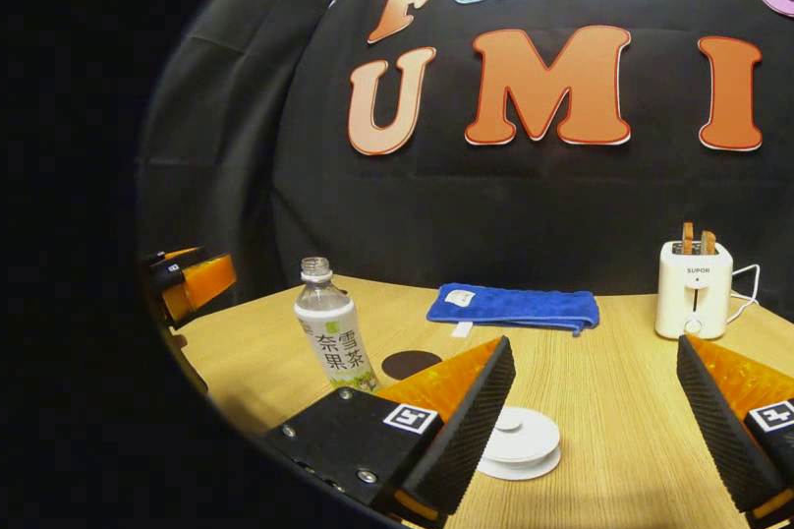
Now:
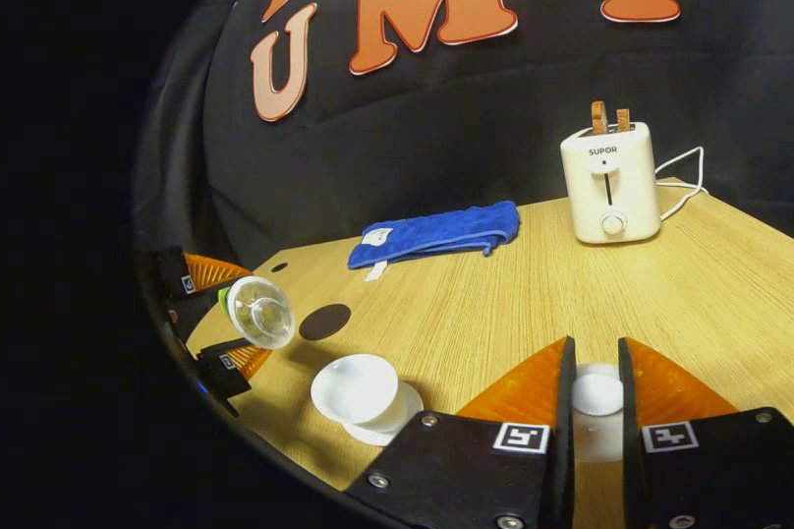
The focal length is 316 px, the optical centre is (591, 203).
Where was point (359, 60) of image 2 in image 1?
[476, 130]
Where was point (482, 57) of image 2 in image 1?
[591, 158]
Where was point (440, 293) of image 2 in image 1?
[538, 362]
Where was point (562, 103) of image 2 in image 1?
[652, 216]
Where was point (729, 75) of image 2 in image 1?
[791, 201]
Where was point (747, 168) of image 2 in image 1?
[792, 284]
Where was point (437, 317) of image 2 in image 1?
[541, 383]
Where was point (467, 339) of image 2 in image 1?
[576, 403]
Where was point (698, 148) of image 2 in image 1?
[754, 266]
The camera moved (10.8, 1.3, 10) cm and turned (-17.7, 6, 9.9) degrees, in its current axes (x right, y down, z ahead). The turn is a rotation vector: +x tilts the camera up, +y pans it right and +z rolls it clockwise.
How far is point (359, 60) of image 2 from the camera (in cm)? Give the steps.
Same point in image 1: (476, 130)
Lens distortion: too large to triangulate
Estimated depth ≈ 46.2 cm
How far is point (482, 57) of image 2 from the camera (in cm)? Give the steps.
Same point in image 1: (591, 158)
Lens distortion: too large to triangulate
Estimated depth ≈ 52.2 cm
